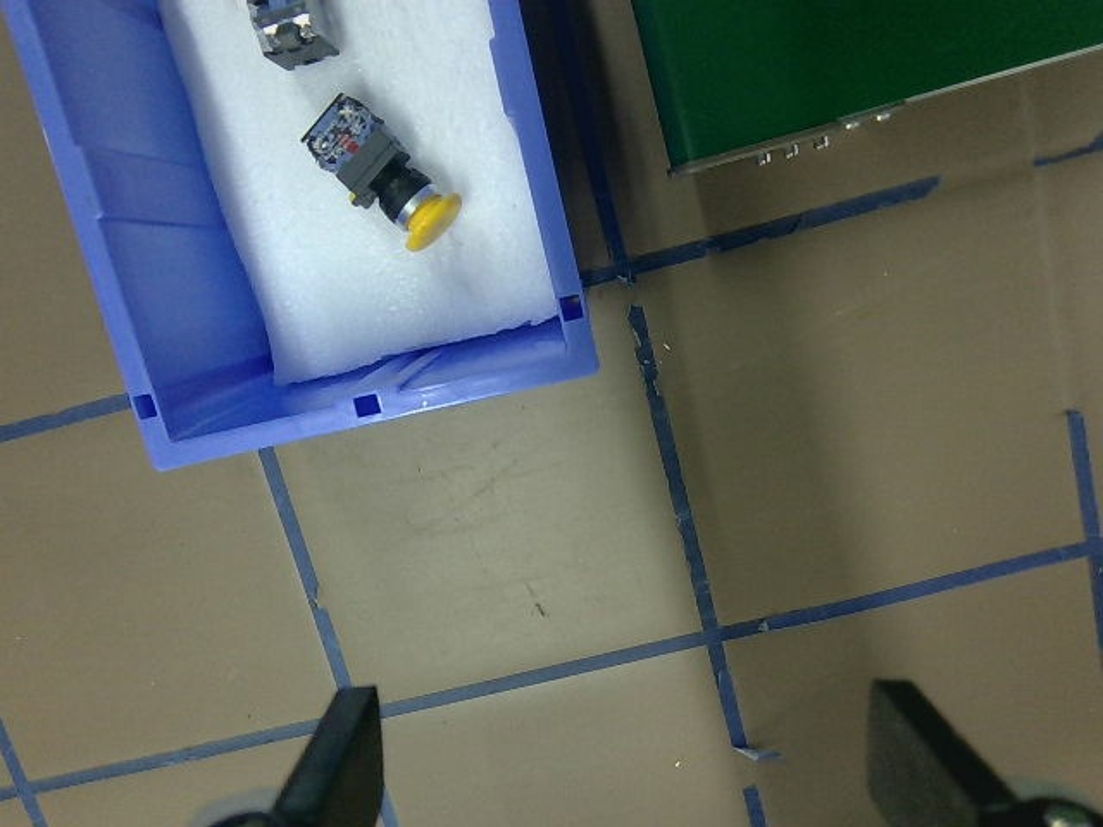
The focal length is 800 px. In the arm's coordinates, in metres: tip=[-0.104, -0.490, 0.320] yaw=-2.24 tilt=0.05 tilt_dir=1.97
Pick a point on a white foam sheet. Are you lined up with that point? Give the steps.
White foam sheet: pixel (350, 300)
Going straight down, the gripper lands at: (593, 427)
Offset right in the picture ≈ -0.134 m
Offset up in the picture ≈ 0.079 m
Picture right, in the arm's axes = (cos(yaw), sin(yaw)) = (cos(-2.24), sin(-2.24)) = (-0.620, -0.784)
Picture up, in the arm's axes = (-sin(yaw), cos(yaw)) = (0.784, -0.620)
Move = offset right × picture right + offset up × picture up = -0.134 × (-0.620, -0.784) + 0.079 × (0.784, -0.620) = (0.145, 0.056) m
New position = tip + move = (-0.104, -0.490) + (0.145, 0.056) = (0.041, -0.434) m
Length of the move = √(0.145² + 0.056²) = 0.155 m
Lined up (within 0.02 m)? 0.155 ≥ 0.02, so no
